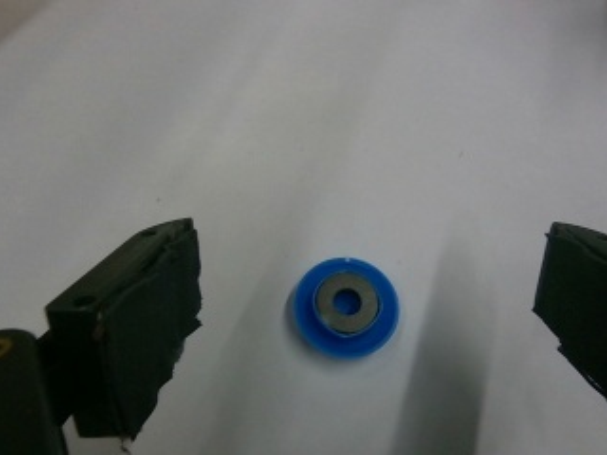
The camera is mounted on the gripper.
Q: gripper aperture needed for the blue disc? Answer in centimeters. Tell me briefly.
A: The blue disc: about 2.9 cm.
